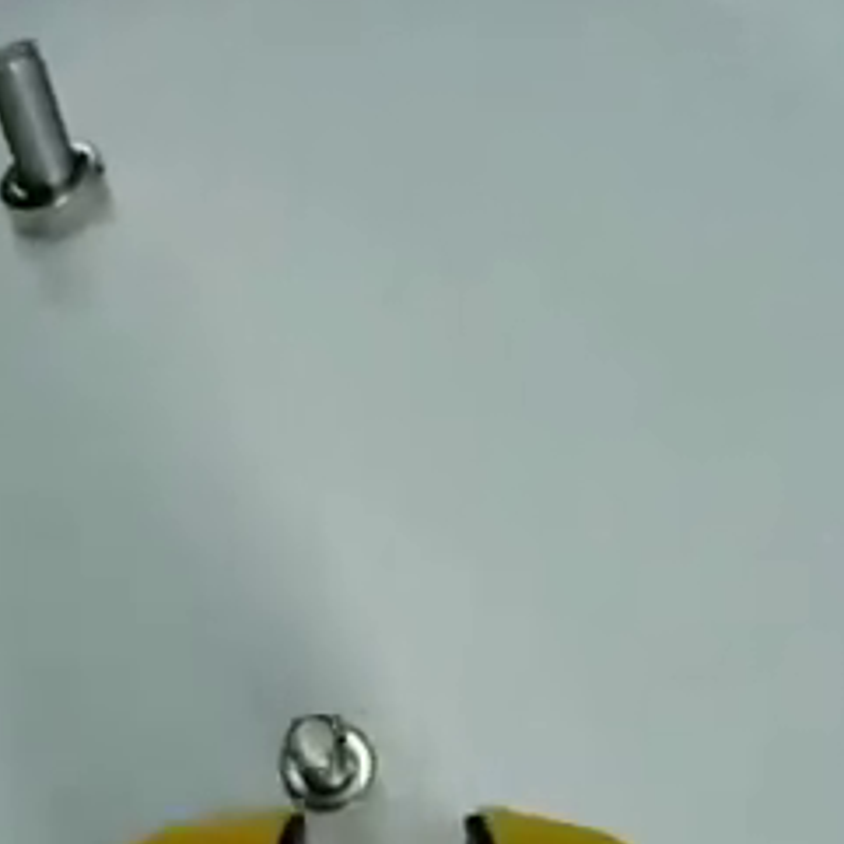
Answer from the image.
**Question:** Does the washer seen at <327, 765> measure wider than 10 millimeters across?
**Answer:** Yes.

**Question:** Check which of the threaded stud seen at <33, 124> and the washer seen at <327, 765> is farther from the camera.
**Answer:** threaded stud

